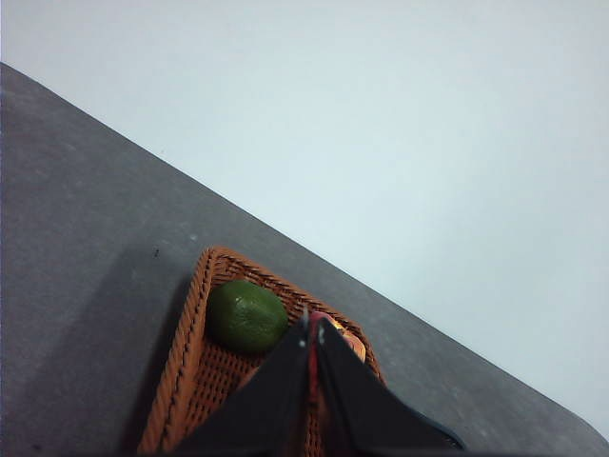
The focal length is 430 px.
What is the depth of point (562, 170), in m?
0.802
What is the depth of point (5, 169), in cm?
41.7
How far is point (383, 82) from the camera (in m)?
0.705
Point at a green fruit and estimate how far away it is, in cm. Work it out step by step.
Location: (245, 317)
Opposite edges: (233, 351), (258, 285)
Apparent size = sqrt((258 - 233)^2 + (351 - 285)^2) = 71 px
Actual size: about 6.0 cm
Distance = focal length * actual size / apparent size = 430 * 6.0 / 71 = 36.3 cm
